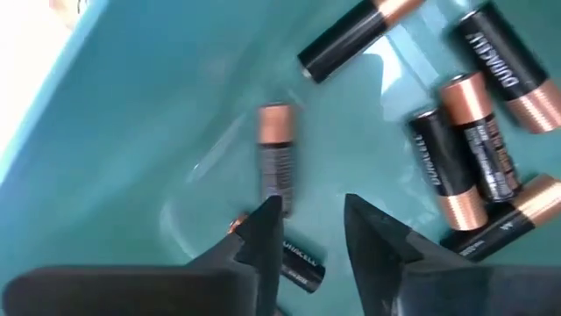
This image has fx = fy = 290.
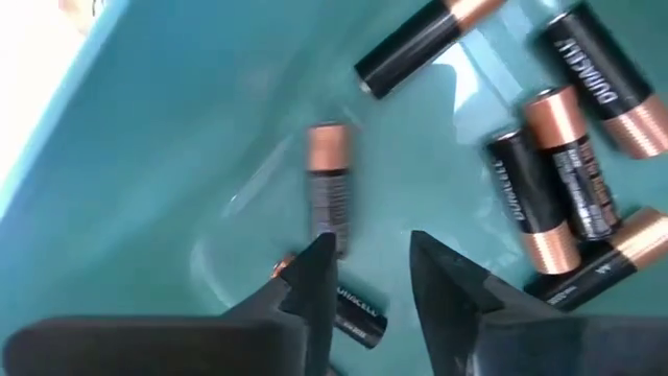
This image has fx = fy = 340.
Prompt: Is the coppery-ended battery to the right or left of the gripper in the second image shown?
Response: Right

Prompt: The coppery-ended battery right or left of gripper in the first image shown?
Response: Right

